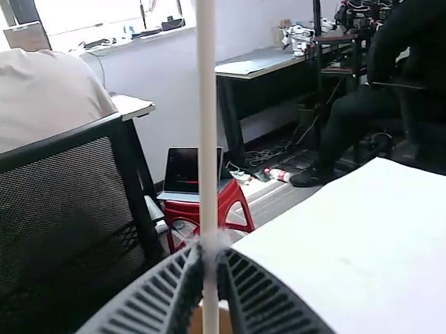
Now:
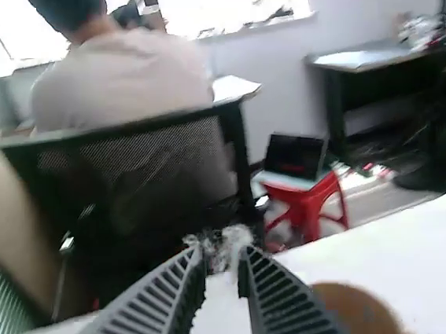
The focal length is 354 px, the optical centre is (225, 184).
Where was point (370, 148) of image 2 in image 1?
[266, 153]
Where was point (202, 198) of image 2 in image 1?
[96, 232]
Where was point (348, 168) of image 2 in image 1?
[249, 176]
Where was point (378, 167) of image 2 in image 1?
[275, 170]
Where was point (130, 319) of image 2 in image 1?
on the gripper
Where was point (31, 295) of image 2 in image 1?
out of view
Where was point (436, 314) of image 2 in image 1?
[323, 304]
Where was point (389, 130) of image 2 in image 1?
[280, 135]
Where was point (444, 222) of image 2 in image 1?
[322, 216]
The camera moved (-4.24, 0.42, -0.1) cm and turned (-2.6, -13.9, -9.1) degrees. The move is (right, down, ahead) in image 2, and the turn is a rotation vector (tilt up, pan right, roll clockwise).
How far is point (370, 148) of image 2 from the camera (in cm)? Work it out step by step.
In image 1: (266, 153)
Lens distortion: small
With the camera's turn undone = (266, 153) rotated by (2.6, 13.9, 9.1) degrees = (364, 149)
Shift in x = 364 − 370 = -6 px, too small to triangulate
Depth by eye ≈ 238.2 cm
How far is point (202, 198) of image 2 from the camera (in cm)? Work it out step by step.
In image 1: (96, 232)
Lens distortion: small
With the camera's turn undone = (96, 232) rotated by (2.6, 13.9, 9.1) degrees = (183, 200)
Shift in x = 183 − 202 = -19 px
Pixels from centre = 183 − 225 = -42 px
Depth = (focal length × move right − pixels from centre × move ahead) ÷ shift = (354 × (-4.24) − (-42) × (-0.1)) ÷ (-19) = (-1500.96 − 4.2) ÷ (-19) = -1505.16 ÷ (-19) = 79.2 cm
